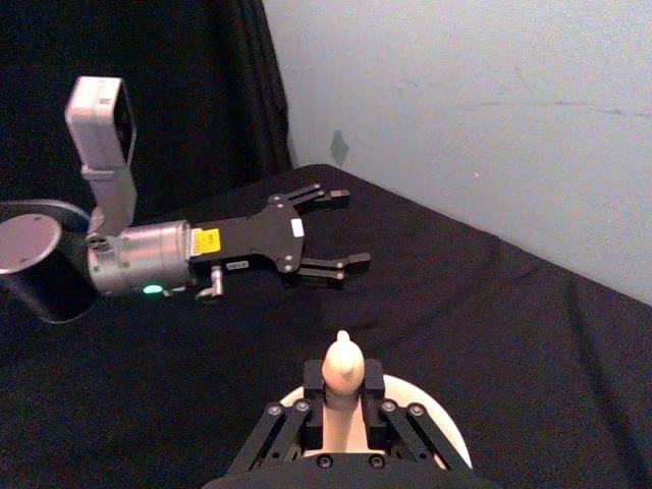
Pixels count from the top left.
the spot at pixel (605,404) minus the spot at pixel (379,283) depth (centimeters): -17.4
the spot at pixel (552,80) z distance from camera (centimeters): 39.2
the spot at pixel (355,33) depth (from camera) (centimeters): 61.9
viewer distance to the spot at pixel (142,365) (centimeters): 41.3
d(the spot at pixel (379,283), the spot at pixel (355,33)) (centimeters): 40.1
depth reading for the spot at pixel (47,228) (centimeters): 30.7
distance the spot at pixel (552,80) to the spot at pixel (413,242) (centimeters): 24.3
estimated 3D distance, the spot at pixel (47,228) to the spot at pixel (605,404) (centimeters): 45.1
